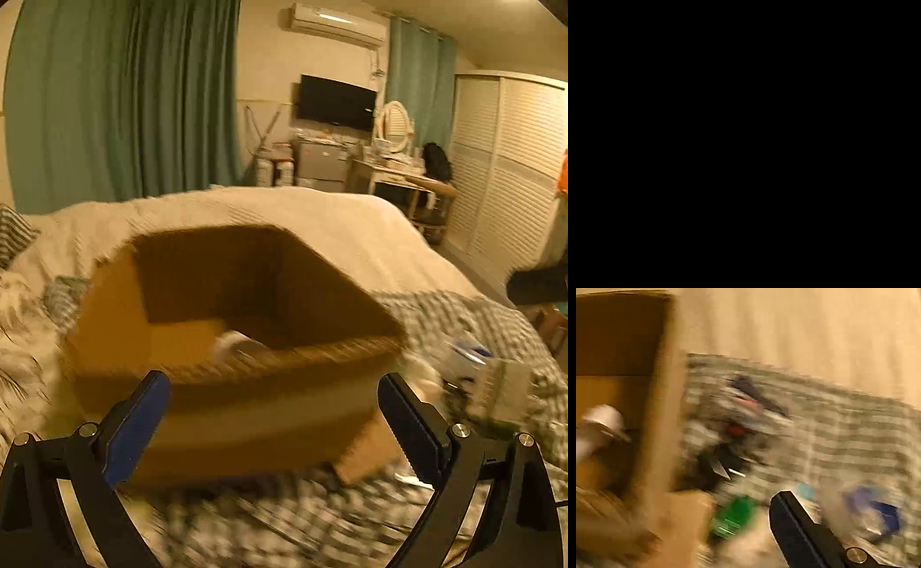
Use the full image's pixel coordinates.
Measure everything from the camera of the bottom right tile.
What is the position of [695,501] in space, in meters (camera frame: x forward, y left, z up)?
(0.318, 0.055, -0.081)

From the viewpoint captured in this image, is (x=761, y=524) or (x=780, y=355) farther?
(x=780, y=355)

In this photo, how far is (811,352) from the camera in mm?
472

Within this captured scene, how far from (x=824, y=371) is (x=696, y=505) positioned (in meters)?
0.28

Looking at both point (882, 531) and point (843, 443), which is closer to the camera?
point (882, 531)

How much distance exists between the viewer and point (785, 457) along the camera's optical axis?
0.40 m

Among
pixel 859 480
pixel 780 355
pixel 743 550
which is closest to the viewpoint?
pixel 743 550

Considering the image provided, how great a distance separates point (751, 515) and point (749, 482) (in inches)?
2.52

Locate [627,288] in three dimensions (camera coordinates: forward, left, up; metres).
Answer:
(0.487, 0.218, 0.266)

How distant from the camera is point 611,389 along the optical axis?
41.3 cm

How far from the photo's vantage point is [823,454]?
407 millimetres

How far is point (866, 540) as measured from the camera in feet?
1.08

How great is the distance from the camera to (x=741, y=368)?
0.44 m

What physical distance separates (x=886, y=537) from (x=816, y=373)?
261mm

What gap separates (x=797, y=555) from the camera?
10.2 cm

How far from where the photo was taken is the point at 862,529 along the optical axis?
0.31 metres

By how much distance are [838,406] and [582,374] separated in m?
0.40
